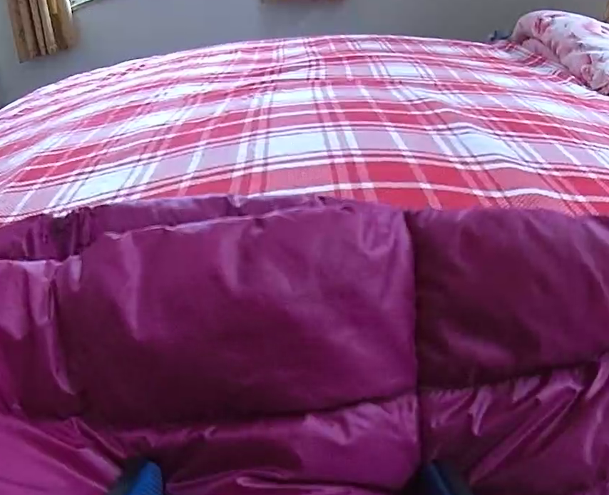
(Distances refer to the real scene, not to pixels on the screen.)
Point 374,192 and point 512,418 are 7.7 in apart.
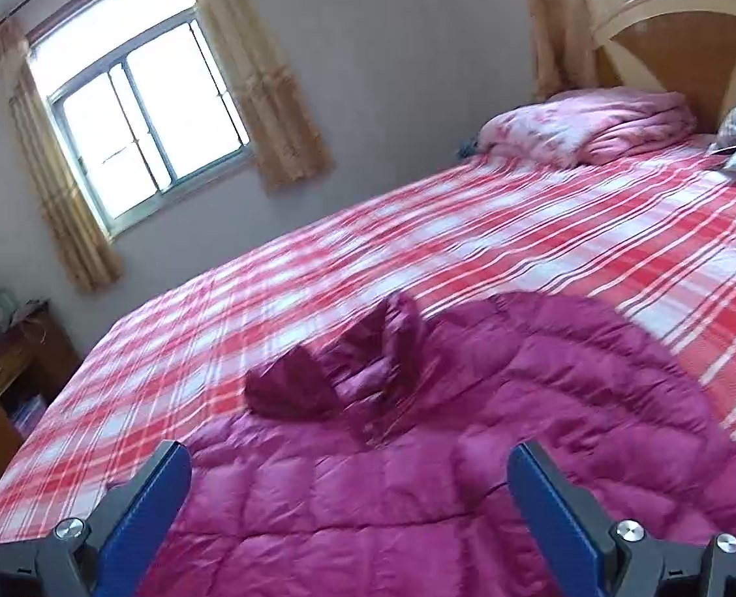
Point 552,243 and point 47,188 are 97.6 in apart.
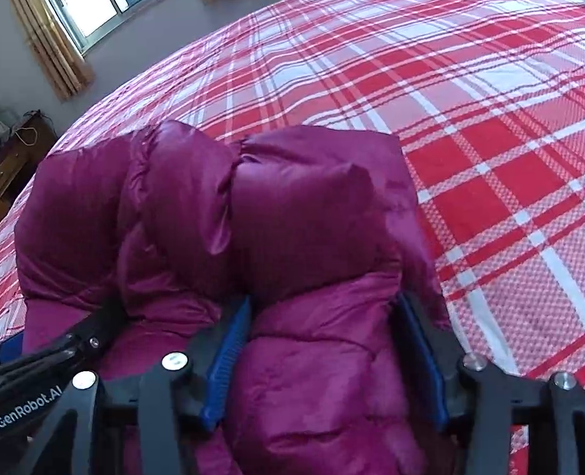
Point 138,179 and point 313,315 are 3.4 in apart.
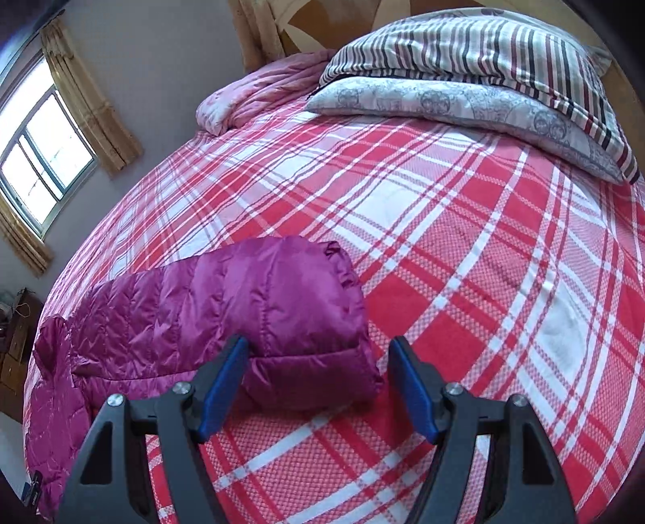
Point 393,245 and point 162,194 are 23.3 in apart.
